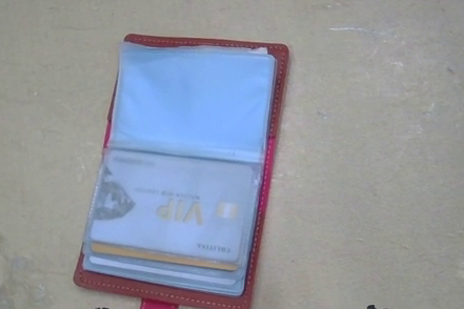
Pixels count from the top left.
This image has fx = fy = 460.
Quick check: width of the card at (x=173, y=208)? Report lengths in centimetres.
About 6.0cm.

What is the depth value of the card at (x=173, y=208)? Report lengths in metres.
About 0.255m.

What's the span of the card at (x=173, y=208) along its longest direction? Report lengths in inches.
About 3.6in.

